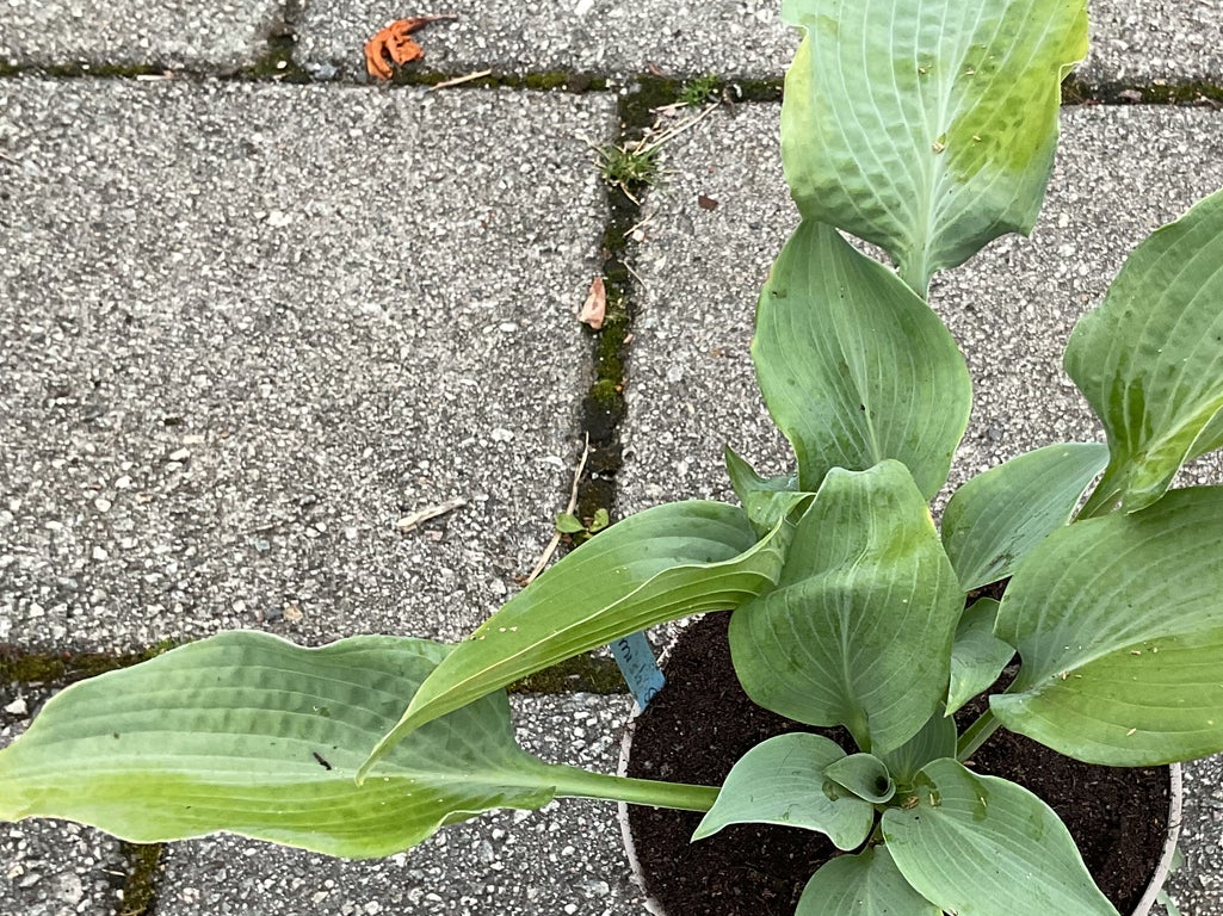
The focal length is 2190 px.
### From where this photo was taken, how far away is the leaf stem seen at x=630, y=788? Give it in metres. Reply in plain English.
The range from the camera to the leaf stem seen at x=630, y=788 is 0.620 m.

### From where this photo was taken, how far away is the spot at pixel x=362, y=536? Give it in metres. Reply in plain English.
The range from the camera to the spot at pixel x=362, y=536 is 0.873 m.

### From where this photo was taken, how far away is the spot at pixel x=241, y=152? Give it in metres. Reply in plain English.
The range from the camera to the spot at pixel x=241, y=152 is 0.982 m.

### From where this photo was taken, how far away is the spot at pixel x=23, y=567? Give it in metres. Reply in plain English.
The range from the camera to the spot at pixel x=23, y=567 is 0.861 m.

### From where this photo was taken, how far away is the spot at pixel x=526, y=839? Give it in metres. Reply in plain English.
The range from the camera to the spot at pixel x=526, y=839 is 0.812 m.

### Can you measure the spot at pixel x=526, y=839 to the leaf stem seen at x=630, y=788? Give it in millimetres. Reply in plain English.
The 3D distance between the spot at pixel x=526, y=839 and the leaf stem seen at x=630, y=788 comes to 205 mm.

